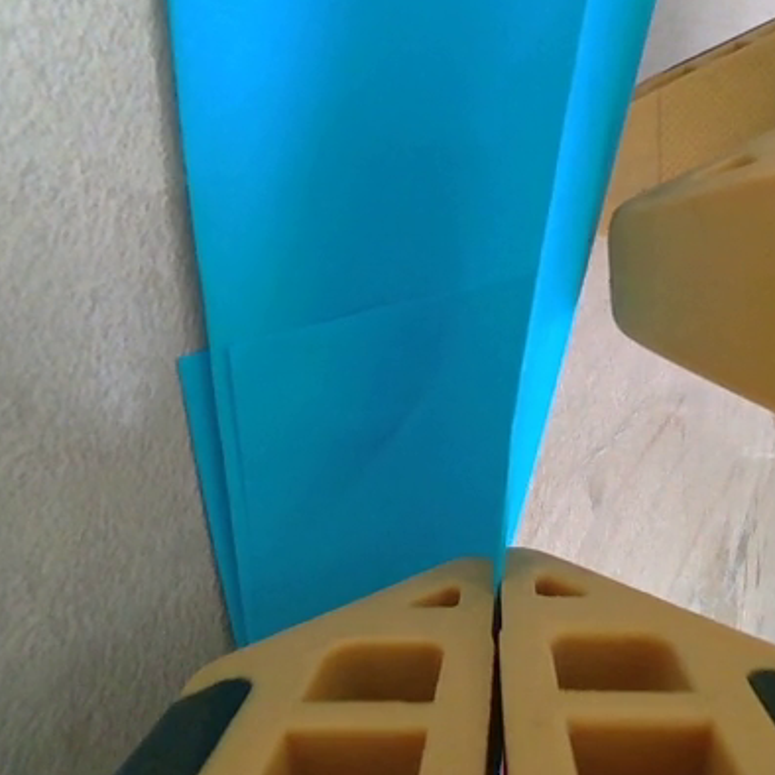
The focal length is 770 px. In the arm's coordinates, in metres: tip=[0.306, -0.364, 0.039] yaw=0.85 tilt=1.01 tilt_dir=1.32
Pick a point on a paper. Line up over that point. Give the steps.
Paper: at (396, 132)
Spot straight below the gripper: (399, 555)
Offset right in the picture ≈ -0.003 m
Offset up in the picture ≈ 0.055 m
Picture right, in the arm's axes = (cos(yaw), sin(yaw)) = (cos(0.85), sin(0.85)) = (0.660, 0.751)
Picture up, in the arm's axes = (-sin(yaw), cos(yaw)) = (-0.751, 0.660)
Move = offset right × picture right + offset up × picture up = -0.003 × (0.660, 0.751) + 0.055 × (-0.751, 0.660) = (-0.043, 0.034) m
Target = tip + move = (0.306, -0.364) + (-0.043, 0.034) = (0.263, -0.330) m
Length of the move = √((-0.043)² + 0.034²) = 0.055 m
Already lined up (within 0.02 m)? 0.055 ≥ 0.02, so no
